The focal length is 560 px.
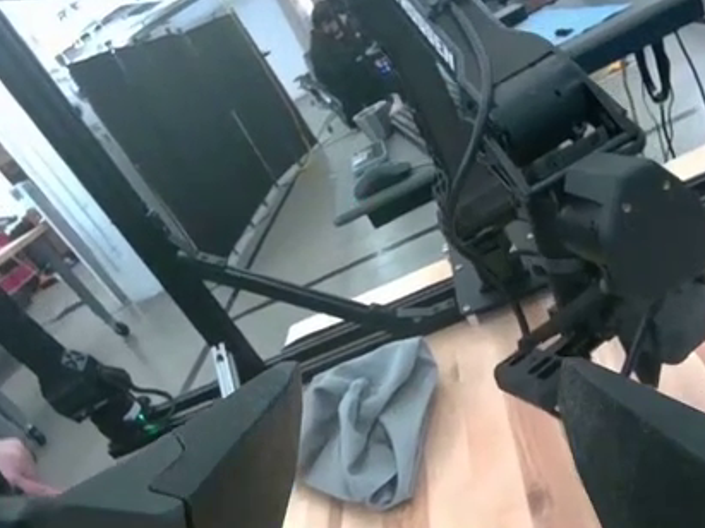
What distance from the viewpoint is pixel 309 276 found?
345.8 centimetres

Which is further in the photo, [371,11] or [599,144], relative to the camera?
[371,11]

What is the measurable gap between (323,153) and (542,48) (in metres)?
5.52

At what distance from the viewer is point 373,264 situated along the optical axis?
3140 millimetres

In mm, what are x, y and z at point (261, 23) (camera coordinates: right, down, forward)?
(-813, -2172, 5143)

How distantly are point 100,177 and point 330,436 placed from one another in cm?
38.8

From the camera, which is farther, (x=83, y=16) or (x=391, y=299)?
(x=83, y=16)

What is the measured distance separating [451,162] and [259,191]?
441.9 cm

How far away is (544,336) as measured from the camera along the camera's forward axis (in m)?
0.40

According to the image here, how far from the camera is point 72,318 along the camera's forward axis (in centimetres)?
480.3

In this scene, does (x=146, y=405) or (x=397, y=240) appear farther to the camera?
(x=397, y=240)

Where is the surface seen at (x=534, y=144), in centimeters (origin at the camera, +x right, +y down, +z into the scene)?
(11.3, -7.4, 34.3)

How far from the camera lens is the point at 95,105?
3.75 meters

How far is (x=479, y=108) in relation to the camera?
0.35 meters

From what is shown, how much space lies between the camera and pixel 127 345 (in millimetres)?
3972

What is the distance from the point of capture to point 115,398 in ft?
2.78

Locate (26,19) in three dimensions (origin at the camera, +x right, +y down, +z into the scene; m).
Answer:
(-2.358, -1.769, 4.192)

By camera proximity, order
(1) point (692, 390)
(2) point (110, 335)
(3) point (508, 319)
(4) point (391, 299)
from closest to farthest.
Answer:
1. (1) point (692, 390)
2. (3) point (508, 319)
3. (4) point (391, 299)
4. (2) point (110, 335)

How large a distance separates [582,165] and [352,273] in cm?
288.0

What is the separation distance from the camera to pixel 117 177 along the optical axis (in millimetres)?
654

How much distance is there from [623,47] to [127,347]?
3.73m

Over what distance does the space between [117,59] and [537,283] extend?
13.124ft

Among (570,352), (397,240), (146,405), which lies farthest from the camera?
(397,240)
